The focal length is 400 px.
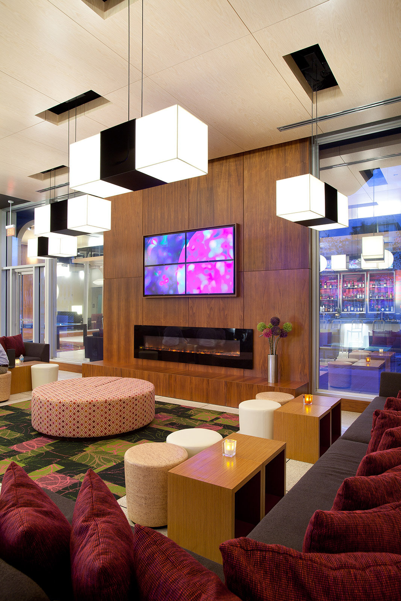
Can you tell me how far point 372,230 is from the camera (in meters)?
4.77

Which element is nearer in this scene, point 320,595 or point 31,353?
point 320,595

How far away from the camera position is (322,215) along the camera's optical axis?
3752 mm

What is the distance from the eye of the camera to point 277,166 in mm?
5250

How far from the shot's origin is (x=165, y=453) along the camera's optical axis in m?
2.51

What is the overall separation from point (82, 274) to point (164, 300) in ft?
8.56

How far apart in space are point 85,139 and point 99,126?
195 centimetres

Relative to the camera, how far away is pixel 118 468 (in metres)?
3.23

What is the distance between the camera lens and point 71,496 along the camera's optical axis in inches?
108

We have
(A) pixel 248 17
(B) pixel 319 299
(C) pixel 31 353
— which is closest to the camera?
(A) pixel 248 17

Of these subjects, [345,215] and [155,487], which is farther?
[345,215]

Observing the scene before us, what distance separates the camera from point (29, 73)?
3.81 m

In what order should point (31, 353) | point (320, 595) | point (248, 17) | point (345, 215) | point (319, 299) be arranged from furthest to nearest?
point (31, 353) → point (319, 299) → point (345, 215) → point (248, 17) → point (320, 595)

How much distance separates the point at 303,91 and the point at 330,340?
289 centimetres

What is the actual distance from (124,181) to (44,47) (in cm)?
152

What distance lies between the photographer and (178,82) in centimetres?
388

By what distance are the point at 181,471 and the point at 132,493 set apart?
529 mm

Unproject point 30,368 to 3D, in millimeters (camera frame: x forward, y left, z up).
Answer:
(6094, 2611, -1049)

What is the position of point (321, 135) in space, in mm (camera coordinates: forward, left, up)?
(5035, -1542, 2093)

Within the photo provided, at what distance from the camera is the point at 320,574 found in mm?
833

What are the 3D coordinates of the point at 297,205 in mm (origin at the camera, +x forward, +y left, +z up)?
(3627, -887, 872)

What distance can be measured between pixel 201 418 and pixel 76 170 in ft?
9.71

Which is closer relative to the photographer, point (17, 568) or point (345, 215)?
point (17, 568)
